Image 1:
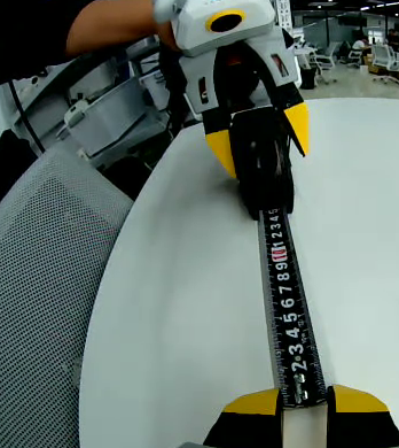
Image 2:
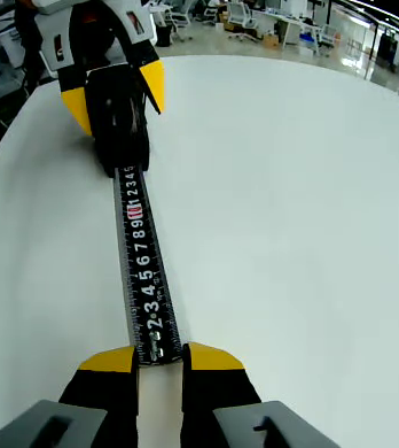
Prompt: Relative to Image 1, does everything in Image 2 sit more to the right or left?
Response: left

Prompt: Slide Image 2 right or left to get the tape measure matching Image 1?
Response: right

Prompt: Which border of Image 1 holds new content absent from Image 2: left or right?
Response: left

